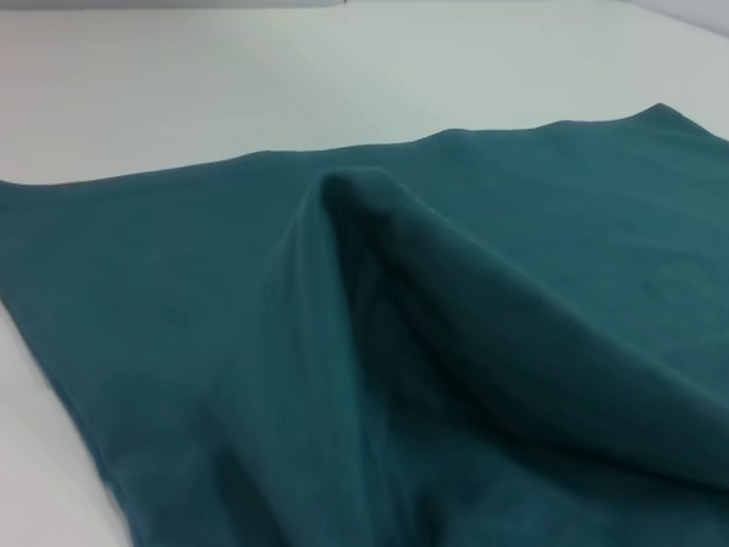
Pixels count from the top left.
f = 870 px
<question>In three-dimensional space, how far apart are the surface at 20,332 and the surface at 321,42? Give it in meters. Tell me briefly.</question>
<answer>Approximately 0.515 m.</answer>
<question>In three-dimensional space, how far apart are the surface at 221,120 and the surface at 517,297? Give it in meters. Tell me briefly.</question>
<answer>Approximately 0.354 m.</answer>
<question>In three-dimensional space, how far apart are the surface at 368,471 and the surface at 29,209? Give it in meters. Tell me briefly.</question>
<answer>Approximately 0.247 m.</answer>
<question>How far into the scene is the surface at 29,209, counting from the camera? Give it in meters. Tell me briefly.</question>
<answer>I'd estimate 0.442 m.</answer>
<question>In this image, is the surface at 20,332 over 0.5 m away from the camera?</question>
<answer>no</answer>
